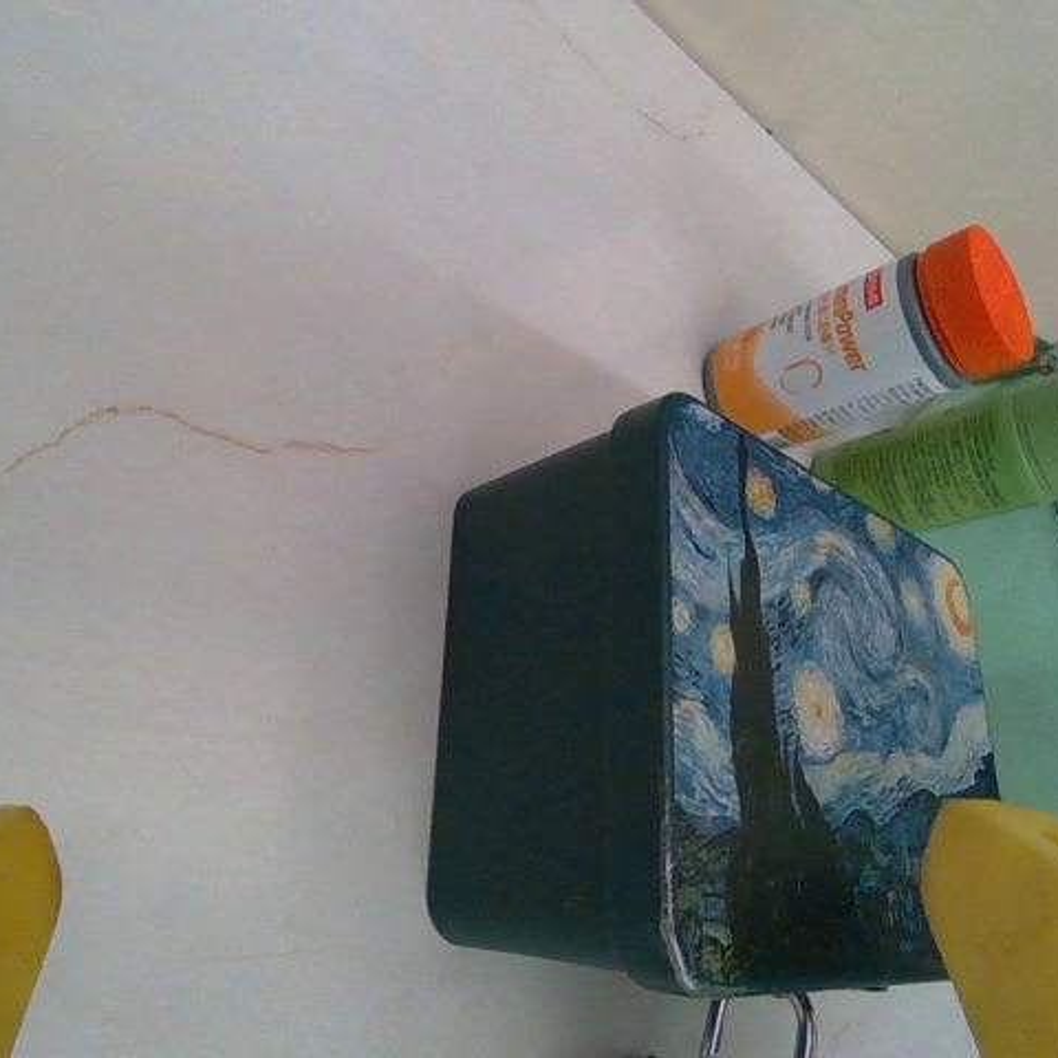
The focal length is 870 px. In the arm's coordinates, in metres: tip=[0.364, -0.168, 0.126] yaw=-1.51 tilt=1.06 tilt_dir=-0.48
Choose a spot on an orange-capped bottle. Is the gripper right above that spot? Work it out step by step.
Orange-capped bottle: at (935, 320)
Spot straight below the gripper: (118, 858)
Offset right in the picture ≈ 0.215 m
Offset up in the picture ≈ 0.170 m
Picture right, in the arm's axes = (cos(yaw), sin(yaw)) = (cos(-1.51), sin(-1.51)) = (0.061, -0.998)
Picture up, in the arm's axes = (-sin(yaw), cos(yaw)) = (0.998, 0.061)
Move = offset right × picture right + offset up × picture up = 0.215 × (0.061, -0.998) + 0.170 × (0.998, 0.061) = (0.183, -0.204) m
Goal = tip + move = (0.364, -0.168) + (0.183, -0.204) = (0.547, -0.372) m
Distance to move = √(0.183² + (-0.204)²) = 0.274 m
Lined up (within 0.02 m)? 0.274 ≥ 0.02, so no
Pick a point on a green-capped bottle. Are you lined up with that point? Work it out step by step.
Green-capped bottle: at (1023, 446)
Spot straight below the gripper: (118, 858)
Offset right in the picture ≈ 0.295 m
Offset up in the picture ≈ 0.150 m
Picture right, in the arm's axes = (cos(yaw), sin(yaw)) = (cos(-1.51), sin(-1.51)) = (0.061, -0.998)
Picture up, in the arm's axes = (-sin(yaw), cos(yaw)) = (0.998, 0.061)
Move = offset right × picture right + offset up × picture up = 0.295 × (0.061, -0.998) + 0.150 × (0.998, 0.061) = (0.168, -0.285) m
Goal = tip + move = (0.364, -0.168) + (0.168, -0.285) = (0.532, -0.453) m
Distance to move = √(0.168² + (-0.285)²) = 0.331 m
Lined up (within 0.02 m)? 0.331 ≥ 0.02, so no
